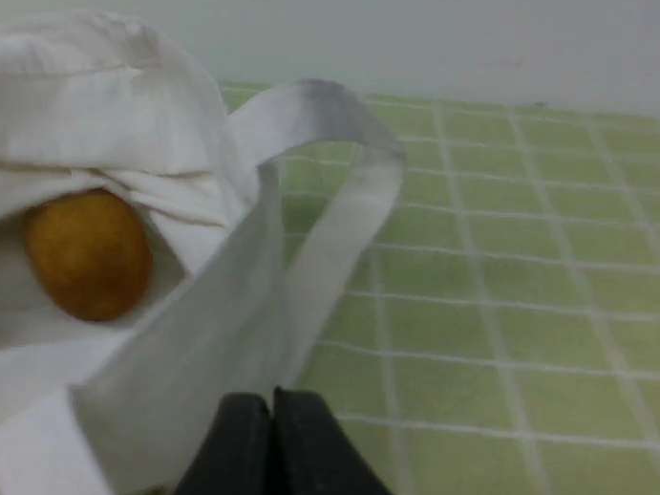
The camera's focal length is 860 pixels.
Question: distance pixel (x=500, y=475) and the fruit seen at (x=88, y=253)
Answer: Approximately 0.179 metres

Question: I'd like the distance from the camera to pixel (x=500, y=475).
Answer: Approximately 0.325 metres

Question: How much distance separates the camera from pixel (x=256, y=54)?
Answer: Approximately 0.571 metres

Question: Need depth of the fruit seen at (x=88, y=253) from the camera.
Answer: Approximately 0.346 metres

